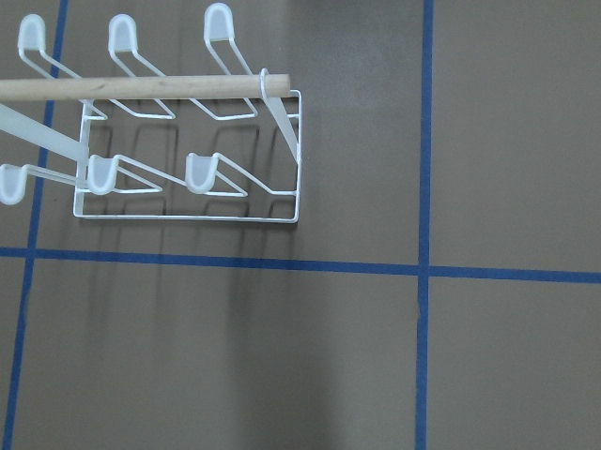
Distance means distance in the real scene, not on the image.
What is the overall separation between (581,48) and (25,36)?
480 mm

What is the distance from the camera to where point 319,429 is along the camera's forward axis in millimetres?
399

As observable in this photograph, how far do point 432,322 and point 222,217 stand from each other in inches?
8.81

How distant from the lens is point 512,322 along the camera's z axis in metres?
0.393

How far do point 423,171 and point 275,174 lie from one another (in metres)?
0.144

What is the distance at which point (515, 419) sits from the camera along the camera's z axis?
0.383m

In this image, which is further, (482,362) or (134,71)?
(134,71)

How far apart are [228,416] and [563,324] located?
0.318 meters

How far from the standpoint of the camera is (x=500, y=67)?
42.4 centimetres

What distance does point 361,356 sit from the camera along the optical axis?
0.404 meters

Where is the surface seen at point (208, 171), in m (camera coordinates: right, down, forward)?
(-0.060, -0.034, 0.279)

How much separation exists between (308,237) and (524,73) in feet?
0.864

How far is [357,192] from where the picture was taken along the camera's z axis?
42.3 cm

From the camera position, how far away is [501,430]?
15.07 inches

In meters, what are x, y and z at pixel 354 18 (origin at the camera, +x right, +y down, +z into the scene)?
(0.054, -0.211, 0.445)

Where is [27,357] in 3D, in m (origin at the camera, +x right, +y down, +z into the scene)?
(-0.277, 0.136, 0.437)

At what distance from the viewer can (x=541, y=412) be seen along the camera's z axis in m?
0.381

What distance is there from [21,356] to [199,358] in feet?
0.613

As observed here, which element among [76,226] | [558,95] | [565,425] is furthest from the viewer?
[76,226]

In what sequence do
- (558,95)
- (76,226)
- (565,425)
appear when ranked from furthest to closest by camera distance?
(76,226) → (558,95) → (565,425)

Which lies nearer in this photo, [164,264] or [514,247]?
[514,247]

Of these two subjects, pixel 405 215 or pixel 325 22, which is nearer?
pixel 405 215

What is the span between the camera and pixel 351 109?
43.4 centimetres
